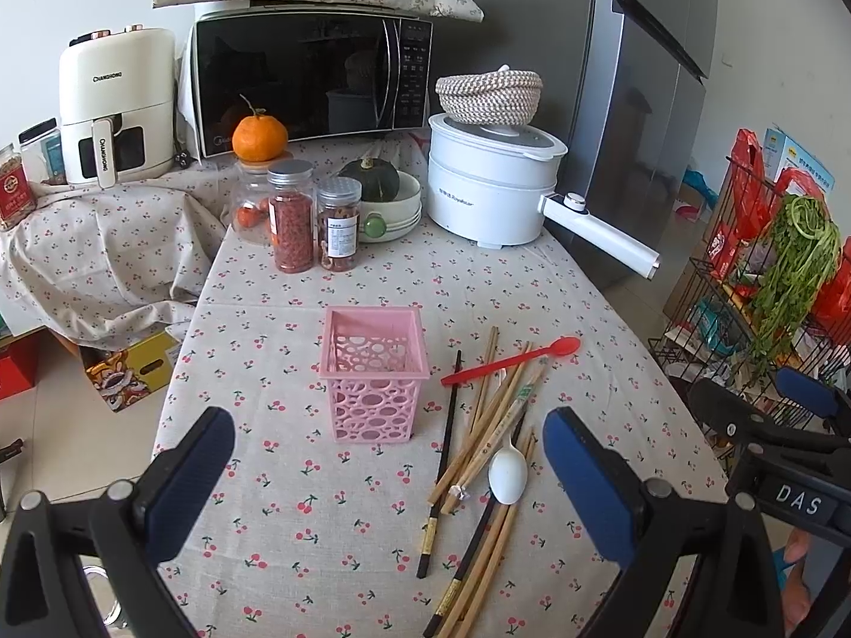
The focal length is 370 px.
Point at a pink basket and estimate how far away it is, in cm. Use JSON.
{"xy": [365, 399], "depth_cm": 27.1}
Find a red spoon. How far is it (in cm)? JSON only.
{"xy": [564, 344], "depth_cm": 40.7}
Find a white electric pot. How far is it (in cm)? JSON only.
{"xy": [491, 178], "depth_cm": 49.6}
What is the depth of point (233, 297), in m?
0.447
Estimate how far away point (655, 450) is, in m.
0.294
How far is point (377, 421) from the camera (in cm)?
29.0
